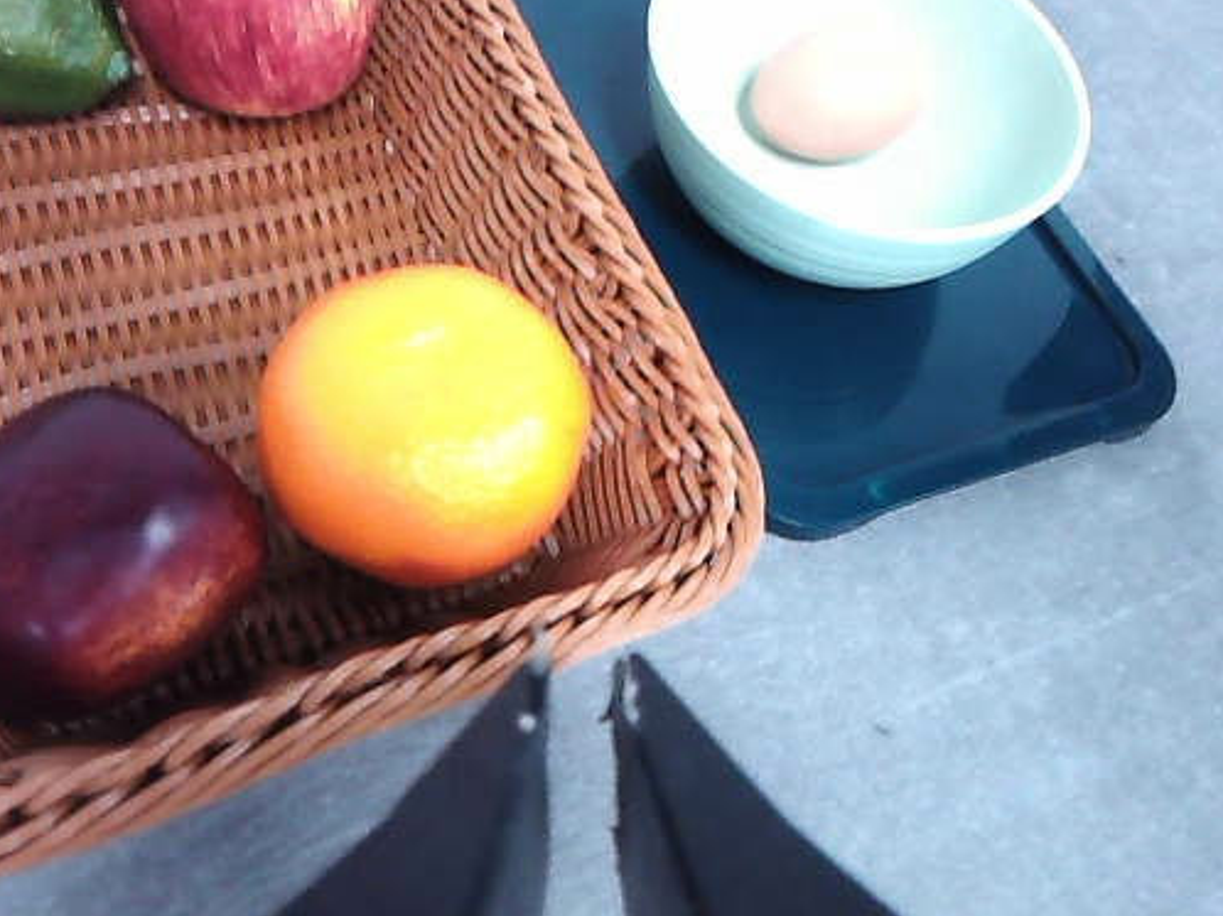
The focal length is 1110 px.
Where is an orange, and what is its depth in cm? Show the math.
Pixel: (423, 401)
Opposite edges: (277, 349), (569, 495)
Size in pixels = √((569 − 277)² + (495 − 349)²) = 326 px
Real size ≈ 7.4 cm
Depth = focal length × real size ÷ size in pixels = 1110 × 7.4 ÷ 326 = 25.2 cm
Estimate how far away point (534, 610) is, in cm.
22.7
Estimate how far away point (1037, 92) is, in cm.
36.4
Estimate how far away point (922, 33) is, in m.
0.390
